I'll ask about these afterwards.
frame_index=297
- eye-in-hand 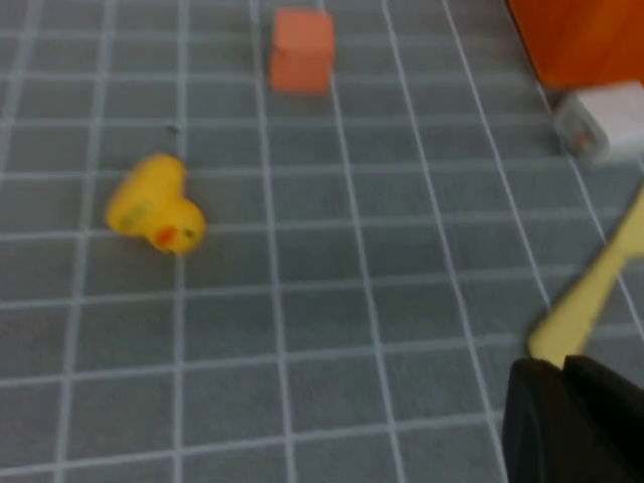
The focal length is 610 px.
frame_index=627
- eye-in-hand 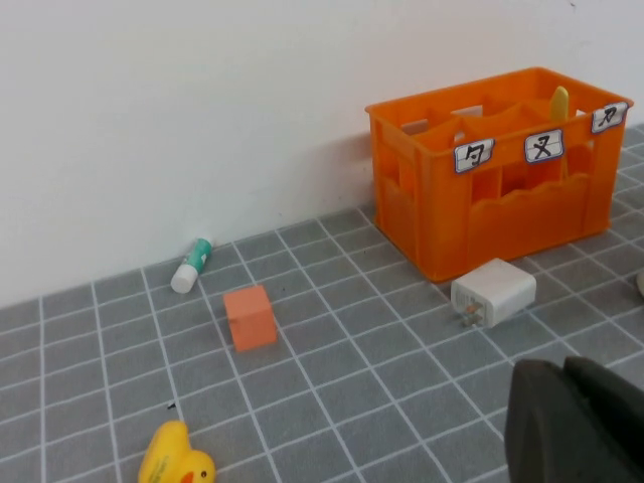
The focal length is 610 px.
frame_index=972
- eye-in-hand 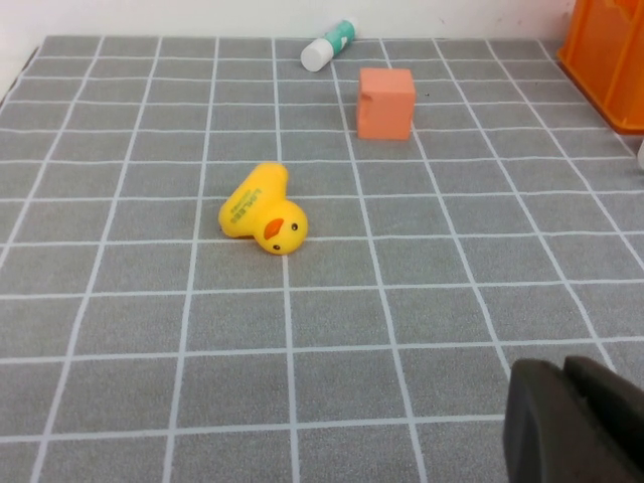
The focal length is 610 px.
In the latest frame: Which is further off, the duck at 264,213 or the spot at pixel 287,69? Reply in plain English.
Looks like the spot at pixel 287,69.
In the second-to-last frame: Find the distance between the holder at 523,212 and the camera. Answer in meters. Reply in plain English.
The holder at 523,212 sits about 0.558 meters away.
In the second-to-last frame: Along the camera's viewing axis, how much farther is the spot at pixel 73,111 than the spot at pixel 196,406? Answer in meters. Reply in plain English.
The spot at pixel 73,111 is 0.083 meters farther back.
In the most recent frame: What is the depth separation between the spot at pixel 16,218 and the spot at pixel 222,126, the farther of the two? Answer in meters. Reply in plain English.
About 0.089 meters further away.
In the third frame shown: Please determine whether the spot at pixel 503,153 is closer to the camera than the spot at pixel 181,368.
no
